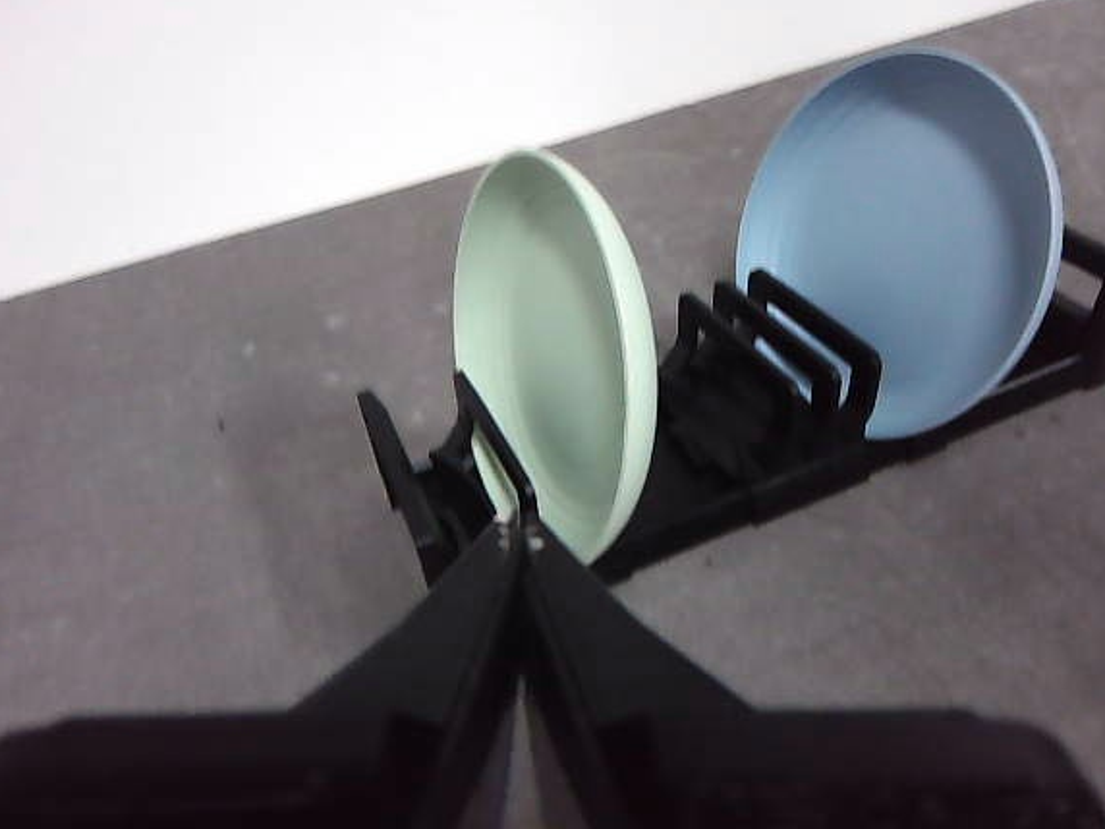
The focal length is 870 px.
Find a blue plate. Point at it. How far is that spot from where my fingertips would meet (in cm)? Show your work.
Where the fingertips would meet: at (525, 577), depth ~ 12.3 cm
Blue plate: at (905, 201), depth ~ 48.5 cm
Forward = object depth - fingertip depth = 48.5 - 12.3 = 36.2 cm
Right of the fingertips ~ 21.2 cm
Down from the fingertips ~ -12.0 cm
Straight-line distance = sqrt(forward**2 + right**2 + down**2) = sqrt(36.2**2 + 21.2**2 + (-12.0)**2) = 43.6 cm
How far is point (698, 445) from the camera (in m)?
0.475
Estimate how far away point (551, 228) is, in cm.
42.0
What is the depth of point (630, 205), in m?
0.732
